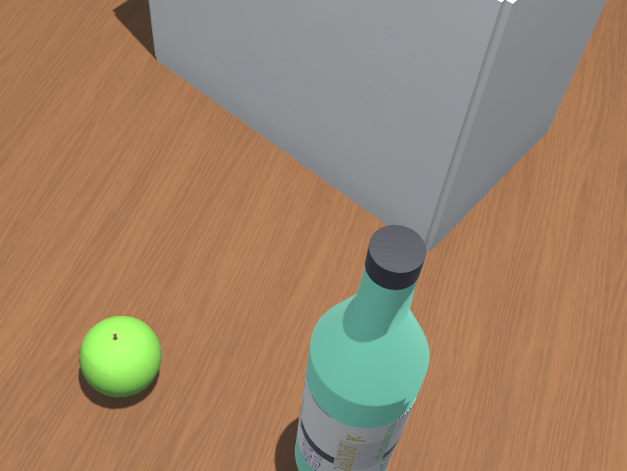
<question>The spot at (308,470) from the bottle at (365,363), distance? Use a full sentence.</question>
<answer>The spot at (308,470) and the bottle at (365,363) sit about 188 millimeters from each other.</answer>
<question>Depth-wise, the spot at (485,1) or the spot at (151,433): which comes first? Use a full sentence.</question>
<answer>In the comparison between the spot at (485,1) and the spot at (151,433), the closer to the camera is the spot at (485,1).</answer>
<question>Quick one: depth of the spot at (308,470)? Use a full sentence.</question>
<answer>Judging by eye, the spot at (308,470) is 640 millimeters from the camera.</answer>
